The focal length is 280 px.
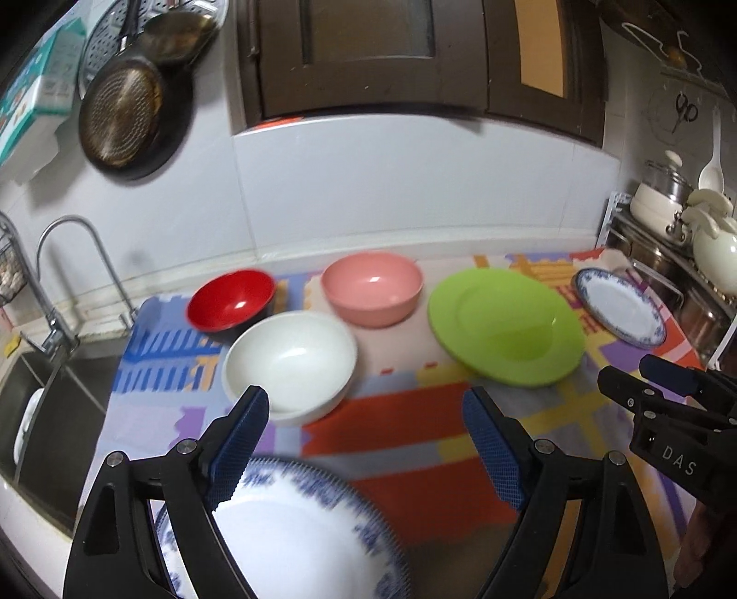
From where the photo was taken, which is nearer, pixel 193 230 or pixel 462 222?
pixel 193 230

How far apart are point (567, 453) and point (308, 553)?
9.51 inches

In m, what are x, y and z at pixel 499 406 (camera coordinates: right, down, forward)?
(0.132, 0.092, 0.246)

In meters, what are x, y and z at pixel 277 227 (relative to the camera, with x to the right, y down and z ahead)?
(-0.131, -0.127, 0.393)

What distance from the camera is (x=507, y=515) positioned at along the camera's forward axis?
163 millimetres

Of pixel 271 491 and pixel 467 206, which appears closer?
pixel 271 491

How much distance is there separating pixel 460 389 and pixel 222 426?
0.786 ft

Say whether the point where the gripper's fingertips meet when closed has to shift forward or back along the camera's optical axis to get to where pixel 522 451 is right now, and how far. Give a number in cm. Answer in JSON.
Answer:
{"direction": "back", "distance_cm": 6.4}

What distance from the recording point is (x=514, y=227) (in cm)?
44.4

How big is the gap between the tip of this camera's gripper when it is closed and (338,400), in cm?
10.8

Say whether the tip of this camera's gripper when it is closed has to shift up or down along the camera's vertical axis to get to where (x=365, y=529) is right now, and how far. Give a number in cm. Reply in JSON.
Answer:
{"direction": "down", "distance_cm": 12.1}

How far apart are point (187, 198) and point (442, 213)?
0.393 m

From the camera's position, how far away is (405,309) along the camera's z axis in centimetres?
31.4

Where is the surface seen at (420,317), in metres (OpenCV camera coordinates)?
(0.069, 0.006, 0.353)

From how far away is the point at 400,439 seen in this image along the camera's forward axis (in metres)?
0.231

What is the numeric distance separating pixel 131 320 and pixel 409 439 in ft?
1.418

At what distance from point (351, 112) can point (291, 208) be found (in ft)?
0.545

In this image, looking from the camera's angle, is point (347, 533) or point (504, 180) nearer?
point (347, 533)

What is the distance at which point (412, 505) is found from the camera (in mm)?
183

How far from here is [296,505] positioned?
18.2 cm

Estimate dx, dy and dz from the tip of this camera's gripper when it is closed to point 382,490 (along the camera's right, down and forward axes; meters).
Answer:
(0.013, 0.107, 0.064)

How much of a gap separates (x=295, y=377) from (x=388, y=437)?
0.368 ft

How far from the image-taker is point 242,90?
293mm

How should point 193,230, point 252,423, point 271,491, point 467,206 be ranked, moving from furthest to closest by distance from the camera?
1. point 467,206
2. point 193,230
3. point 271,491
4. point 252,423

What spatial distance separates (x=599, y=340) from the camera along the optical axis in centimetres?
29.5

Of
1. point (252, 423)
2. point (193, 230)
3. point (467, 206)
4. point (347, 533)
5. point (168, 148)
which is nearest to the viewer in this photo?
point (252, 423)

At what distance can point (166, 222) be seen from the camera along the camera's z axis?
34.6 centimetres
